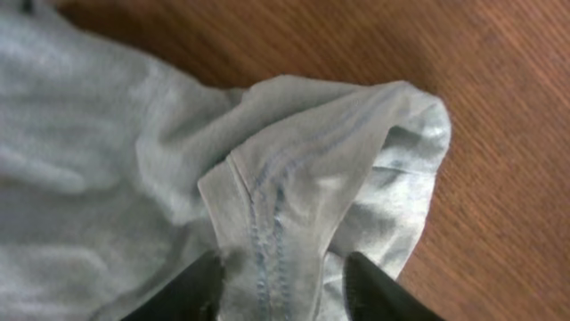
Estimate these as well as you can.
[INFO] jaw tips to the cloth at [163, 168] forward along the tool axis: 0.02 meters.
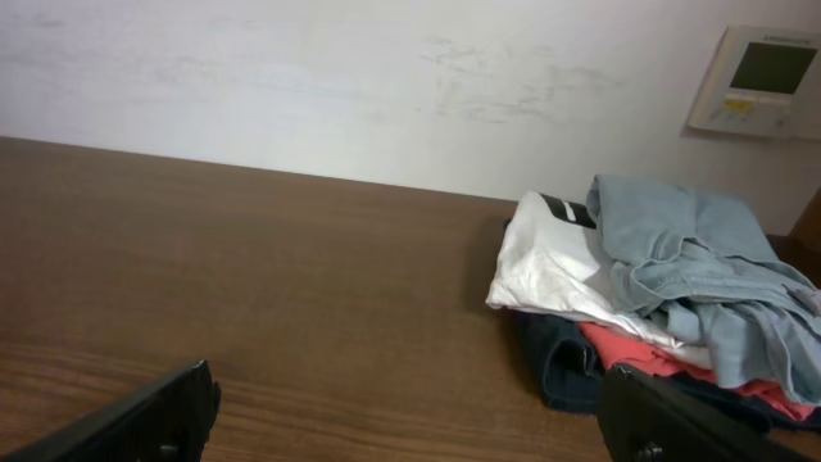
[INFO] jaw tips to the cloth at [699, 275] forward along the tool axis: 0.18 meters.
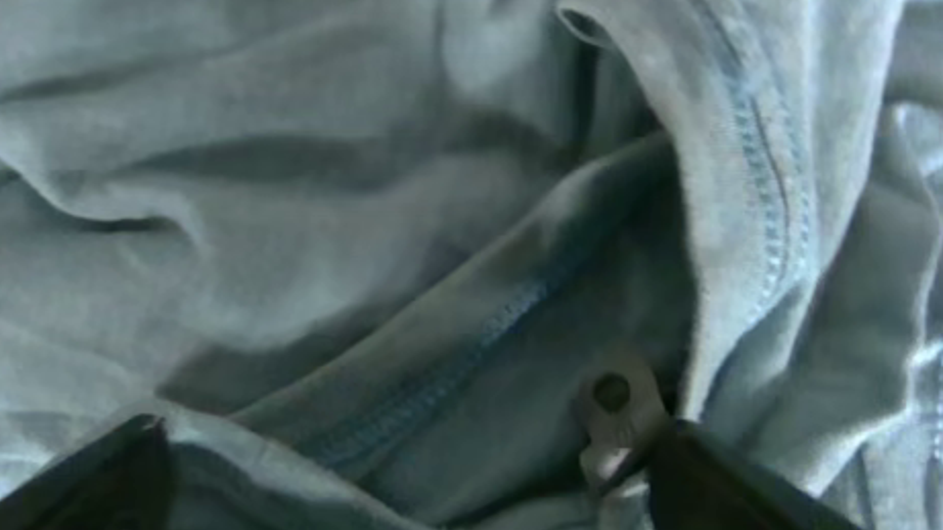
[INFO] jaw tips to the cloth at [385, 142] forward along the tool axis: 0.04 meters.
